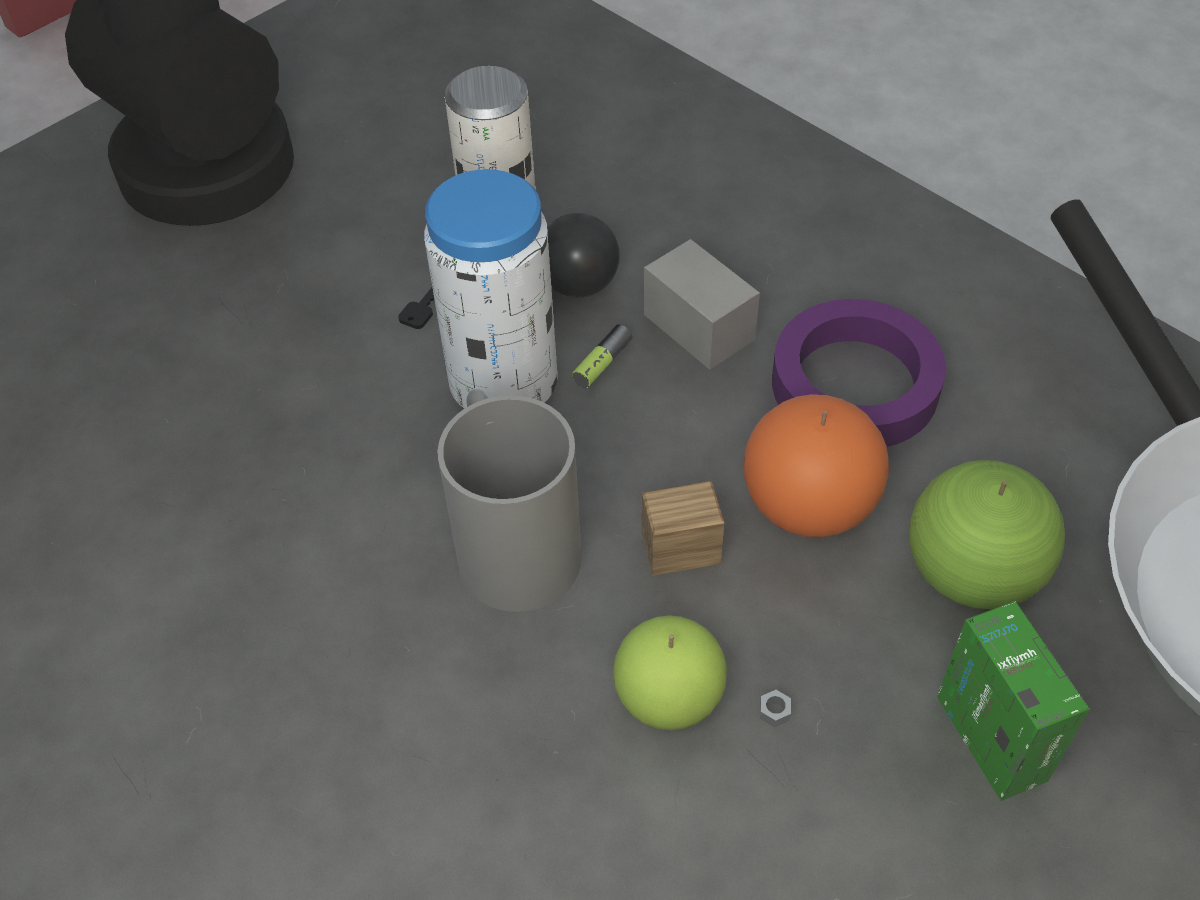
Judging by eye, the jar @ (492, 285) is 76 centimetres from the camera.
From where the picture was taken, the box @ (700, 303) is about 86 centimetres away.
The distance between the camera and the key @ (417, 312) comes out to 92 centimetres.
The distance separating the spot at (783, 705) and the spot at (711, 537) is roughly 10 centimetres.
